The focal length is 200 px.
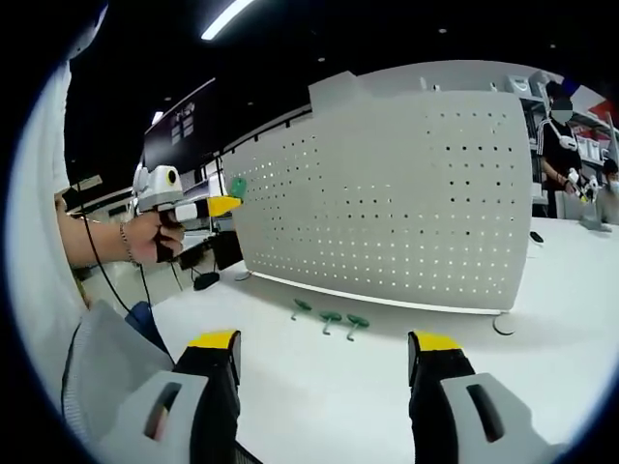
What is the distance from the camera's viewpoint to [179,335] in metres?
0.340

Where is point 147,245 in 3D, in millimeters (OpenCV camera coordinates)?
(-269, 12, 232)

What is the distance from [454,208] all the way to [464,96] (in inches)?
7.00

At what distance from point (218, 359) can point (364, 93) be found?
10.392 feet

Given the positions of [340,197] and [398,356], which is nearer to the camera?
[398,356]

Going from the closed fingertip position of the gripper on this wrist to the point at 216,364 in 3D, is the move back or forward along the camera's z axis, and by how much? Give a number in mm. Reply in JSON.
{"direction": "back", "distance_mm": 60}

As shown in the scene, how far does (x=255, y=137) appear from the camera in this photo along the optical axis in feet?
13.426

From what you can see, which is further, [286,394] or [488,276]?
[488,276]

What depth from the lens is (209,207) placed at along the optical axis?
0.252 m

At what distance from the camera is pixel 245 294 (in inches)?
20.01

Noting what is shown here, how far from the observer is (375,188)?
1.063 ft

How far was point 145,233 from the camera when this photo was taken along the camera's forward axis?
0.734 feet

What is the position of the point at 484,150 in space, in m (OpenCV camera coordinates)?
(0.234, -0.125, 0.204)

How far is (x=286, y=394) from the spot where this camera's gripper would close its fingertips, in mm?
189

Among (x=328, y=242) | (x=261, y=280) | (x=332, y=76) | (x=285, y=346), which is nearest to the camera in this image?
(x=285, y=346)

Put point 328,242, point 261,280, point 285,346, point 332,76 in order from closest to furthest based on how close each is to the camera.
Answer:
point 285,346
point 328,242
point 261,280
point 332,76

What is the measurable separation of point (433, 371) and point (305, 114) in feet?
13.410

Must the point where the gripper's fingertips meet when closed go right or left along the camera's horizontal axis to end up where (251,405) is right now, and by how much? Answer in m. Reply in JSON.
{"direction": "left", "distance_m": 0.105}

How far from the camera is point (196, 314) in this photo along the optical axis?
0.425 m

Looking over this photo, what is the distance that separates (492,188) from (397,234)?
0.588 ft

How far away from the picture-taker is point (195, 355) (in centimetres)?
7.0

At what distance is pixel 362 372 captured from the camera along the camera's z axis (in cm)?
23.7

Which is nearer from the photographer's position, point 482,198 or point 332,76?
point 482,198

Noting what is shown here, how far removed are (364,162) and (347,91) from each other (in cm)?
284.8

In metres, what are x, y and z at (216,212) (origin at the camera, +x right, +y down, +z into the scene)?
(-0.146, -0.035, 0.257)

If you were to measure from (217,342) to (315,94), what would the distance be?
10.990ft

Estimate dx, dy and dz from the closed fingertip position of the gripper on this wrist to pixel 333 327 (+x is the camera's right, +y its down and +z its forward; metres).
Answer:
(0.011, 0.107, 0.218)
